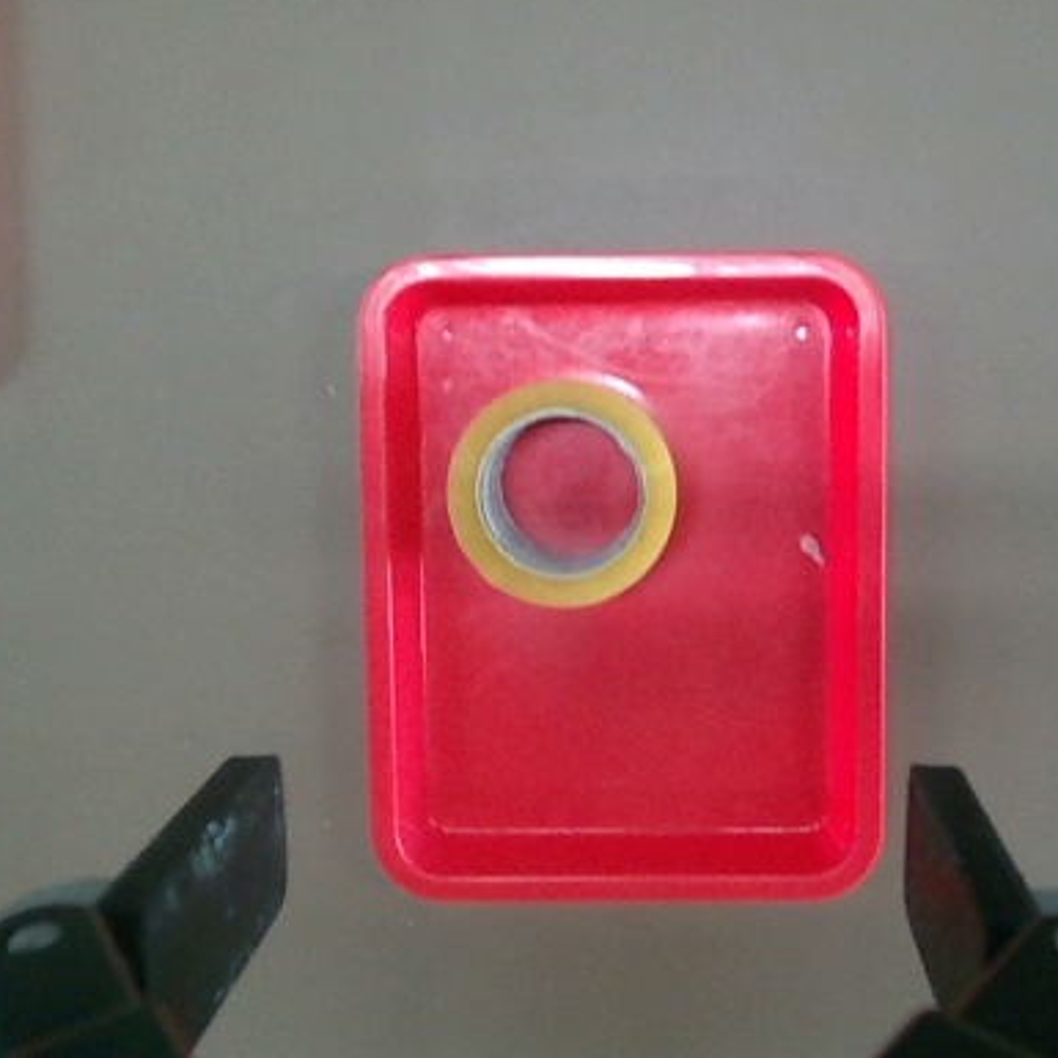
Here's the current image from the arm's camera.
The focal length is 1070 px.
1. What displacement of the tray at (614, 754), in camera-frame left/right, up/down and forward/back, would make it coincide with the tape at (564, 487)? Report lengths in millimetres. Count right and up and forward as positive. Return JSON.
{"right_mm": -26, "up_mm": 144, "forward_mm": -7}
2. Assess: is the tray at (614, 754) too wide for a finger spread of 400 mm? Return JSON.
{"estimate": false}
